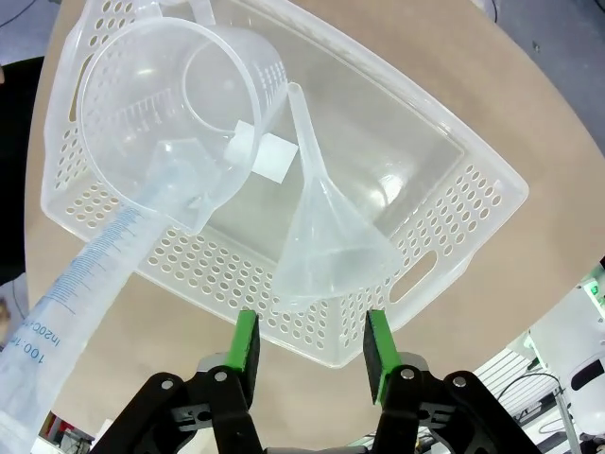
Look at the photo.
closer to viewer pixel (70, 344) vs pixel (94, 285) = Pixel (70, 344)
closer to viewer pixel (134, 383) vs pixel (174, 156) = Pixel (174, 156)
closer to viewer pixel (332, 93) vs pixel (389, 392) = Pixel (389, 392)
straight-line distance pixel (70, 344) to pixel (389, 392) = 5 in
measured depth of pixel (86, 330) = 5 in
estimated 3D distance, pixel (134, 383) to pixel (94, 285) = 18 in
pixel (332, 93) distance from pixel (86, 330) = 8 in
